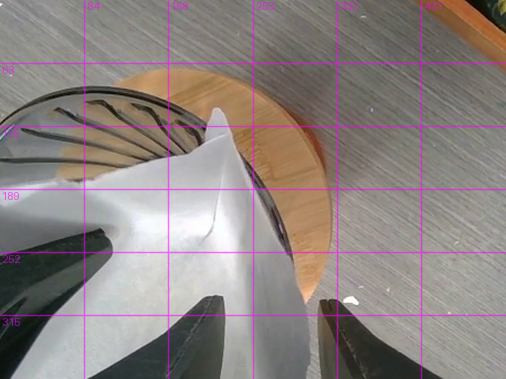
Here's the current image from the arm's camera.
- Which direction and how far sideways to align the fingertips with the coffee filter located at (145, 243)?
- left 0.037 metres
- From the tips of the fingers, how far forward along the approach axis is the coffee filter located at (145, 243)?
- about 0.015 metres
